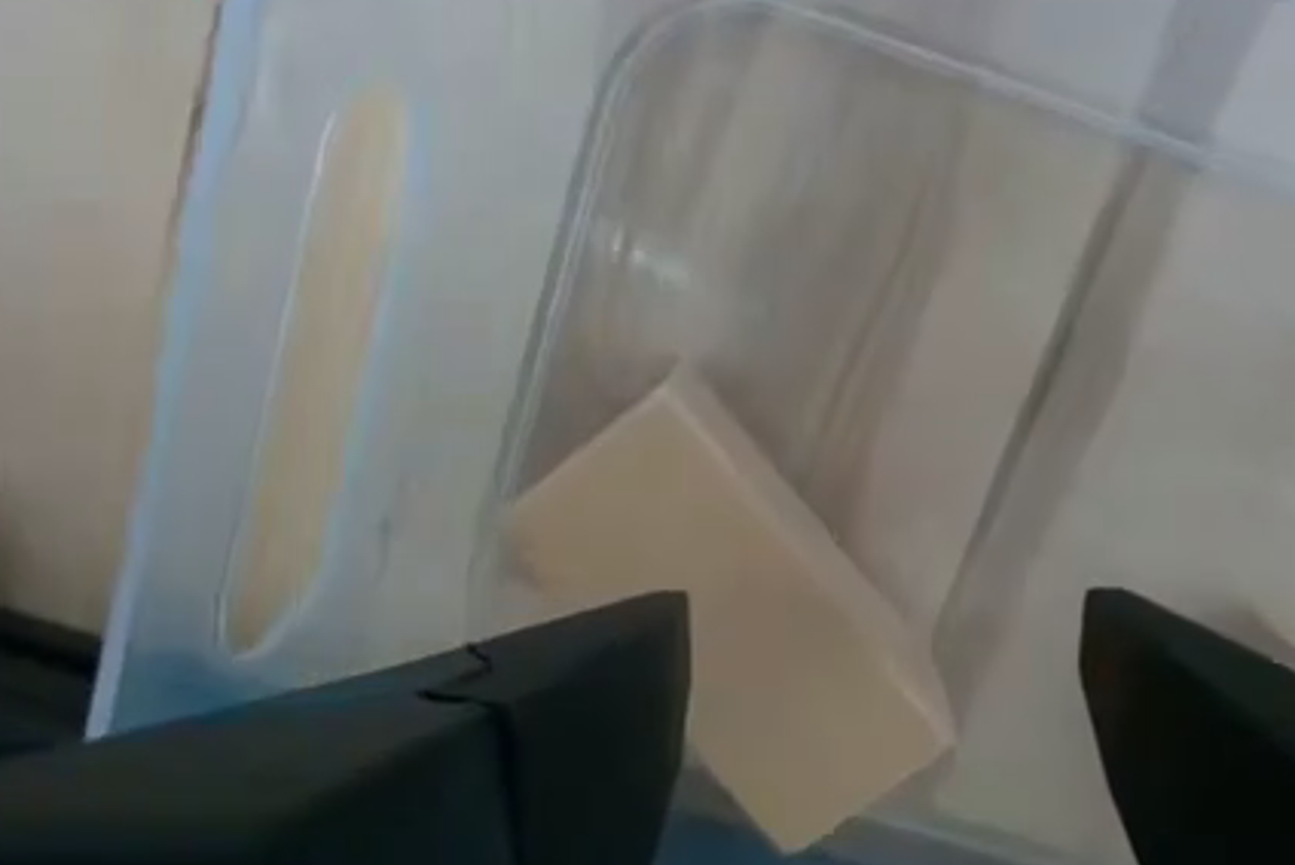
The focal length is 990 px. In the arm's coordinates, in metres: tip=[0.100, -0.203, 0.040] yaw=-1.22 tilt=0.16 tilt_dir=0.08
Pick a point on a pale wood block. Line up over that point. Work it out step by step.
Pale wood block: at (667, 511)
Where the gripper would land: (850, 537)
Error right in the picture ≈ -0.026 m
Error up in the picture ≈ 0.007 m
Picture right, in the arm's axes = (cos(yaw), sin(yaw)) = (cos(-1.22), sin(-1.22)) = (0.344, -0.939)
Picture up, in the arm's axes = (-sin(yaw), cos(yaw)) = (0.939, 0.344)
Move = error right · picture right + error up · picture up = -0.026 · (0.344, -0.939) + 0.007 · (0.939, 0.344) = (-0.002, 0.027) m
New position = tip + move = (0.100, -0.203) + (-0.002, 0.027) = (0.098, -0.176) m
Length of the move = √((-0.002)² + 0.027²) = 0.027 m
Lined up to begin with (within 0.02 m)? 0.027 ≥ 0.02, so no
